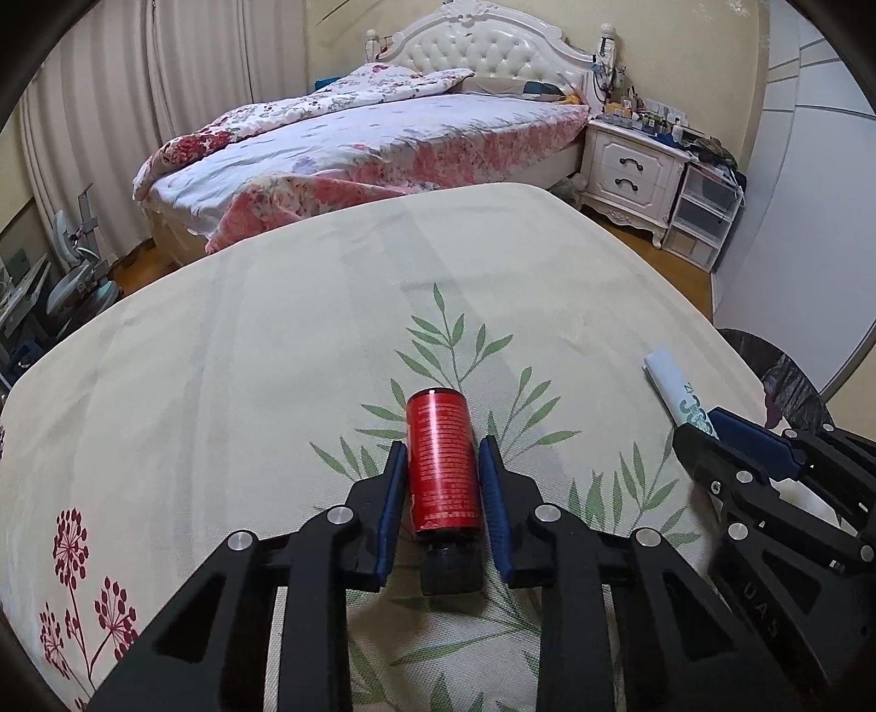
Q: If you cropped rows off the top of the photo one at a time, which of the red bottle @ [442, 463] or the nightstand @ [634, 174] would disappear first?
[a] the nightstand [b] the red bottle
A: a
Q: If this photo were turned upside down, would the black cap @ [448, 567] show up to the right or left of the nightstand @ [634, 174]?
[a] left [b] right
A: b
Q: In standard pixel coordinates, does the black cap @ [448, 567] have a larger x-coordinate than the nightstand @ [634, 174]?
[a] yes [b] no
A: b
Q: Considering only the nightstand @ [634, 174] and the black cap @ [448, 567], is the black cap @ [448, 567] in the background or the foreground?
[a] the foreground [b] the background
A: a
